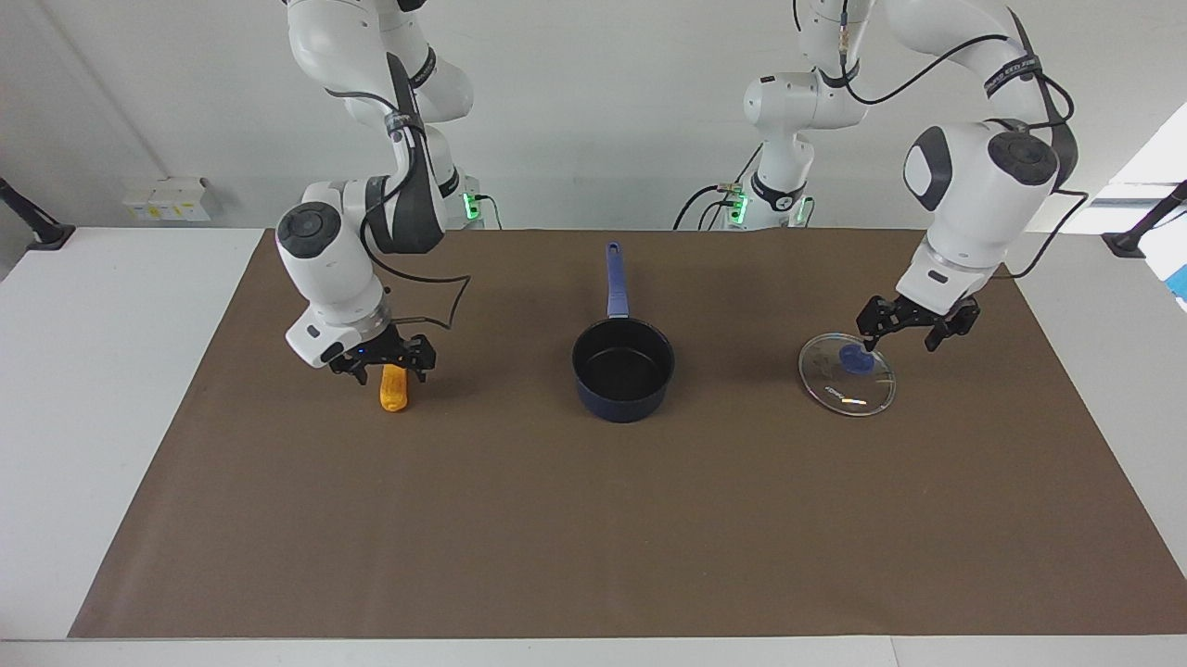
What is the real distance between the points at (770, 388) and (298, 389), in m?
0.832
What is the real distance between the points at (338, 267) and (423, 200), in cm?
13.0
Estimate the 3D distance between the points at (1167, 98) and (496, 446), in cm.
223.2
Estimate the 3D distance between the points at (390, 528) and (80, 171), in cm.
185.2
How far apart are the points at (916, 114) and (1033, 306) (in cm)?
87.7
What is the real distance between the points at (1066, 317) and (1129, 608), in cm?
55.2
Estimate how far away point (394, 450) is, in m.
0.931
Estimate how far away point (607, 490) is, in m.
0.899
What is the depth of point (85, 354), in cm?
102.9
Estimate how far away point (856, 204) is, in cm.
203.9
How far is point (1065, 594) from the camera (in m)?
0.822
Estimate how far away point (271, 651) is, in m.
0.765
